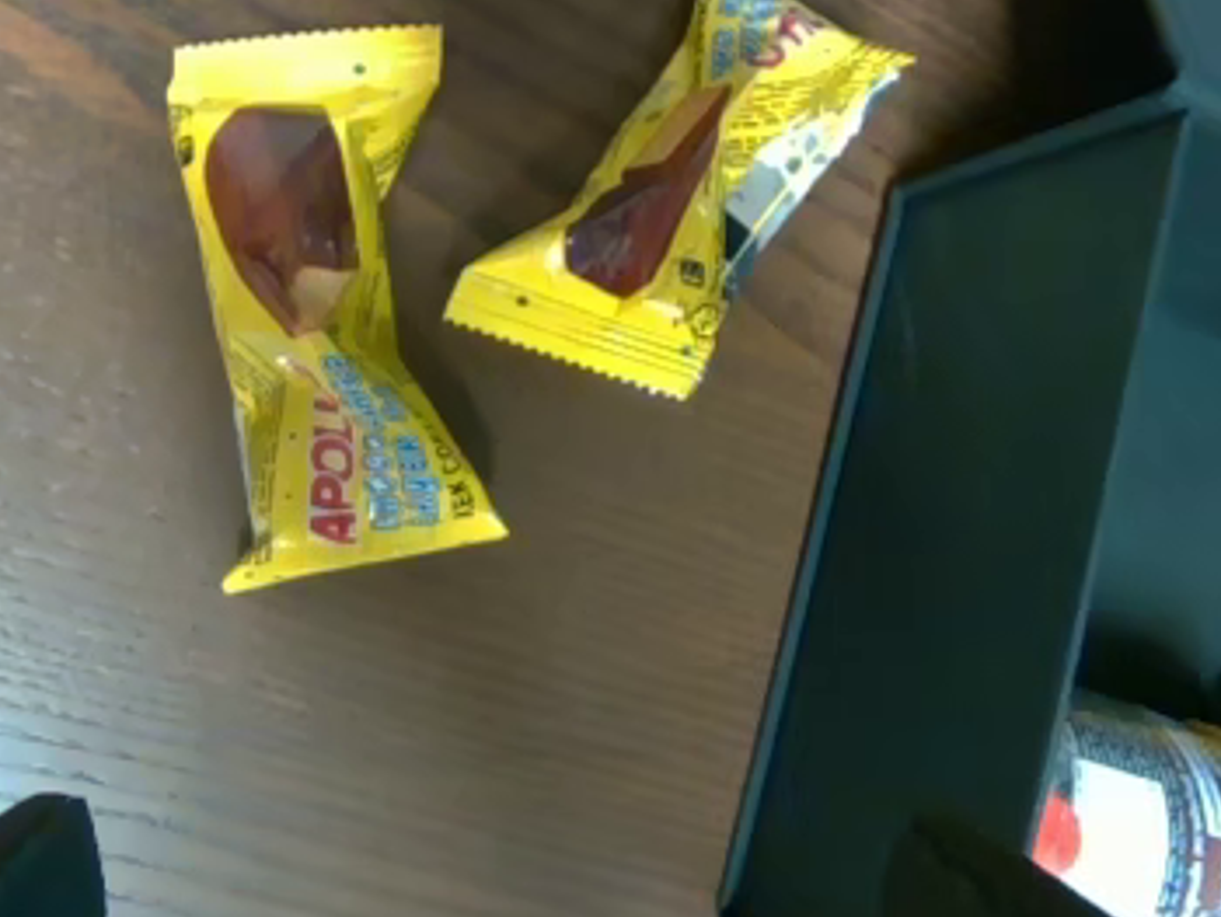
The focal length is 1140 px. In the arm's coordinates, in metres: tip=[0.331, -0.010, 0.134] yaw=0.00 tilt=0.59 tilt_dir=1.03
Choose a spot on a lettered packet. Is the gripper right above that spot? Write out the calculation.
Lettered packet: at (315, 301)
Where the gripper would land: (249, 646)
Gap right in the picture ~ 0.007 m
Gap up in the picture ~ 0.066 m
Picture right, in the arm's axes = (cos(yaw), sin(yaw)) = (cos(0.00), sin(0.00)) = (1.000, 0.000)
Picture up, in the arm's axes = (-sin(yaw), cos(yaw)) = (0.000, 1.000)
Move = gap right * picture right + gap up * picture up = 0.007 * (1.000, 0.000) + 0.066 * (0.000, 1.000) = (0.007, 0.066) m
New position = tip + move = (0.331, -0.010) + (0.007, 0.066) = (0.338, 0.056) m
Length of the move = sqrt(0.007**2 + 0.066**2) = 0.066 m
Lined up (within 0.02 m)? 0.066 >= 0.02, so no
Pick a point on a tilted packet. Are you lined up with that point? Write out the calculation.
Tilted packet: at (682, 179)
Where the gripper would land: (249, 646)
Gap right in the picture ~ 0.077 m
Gap up in the picture ~ 0.093 m
Picture right, in the arm's axes = (cos(yaw), sin(yaw)) = (cos(0.00), sin(0.00)) = (1.000, 0.000)
Picture up, in the arm's axes = (-sin(yaw), cos(yaw)) = (0.000, 1.000)
Move = gap right * picture right + gap up * picture up = 0.077 * (1.000, 0.000) + 0.093 * (0.000, 1.000) = (0.077, 0.093) m
New position = tip + move = (0.331, -0.010) + (0.077, 0.093) = (0.408, 0.083) m
Length of the move = sqrt(0.077**2 + 0.093**2) = 0.121 m
Lined up (within 0.02 m)? 0.121 >= 0.02, so no
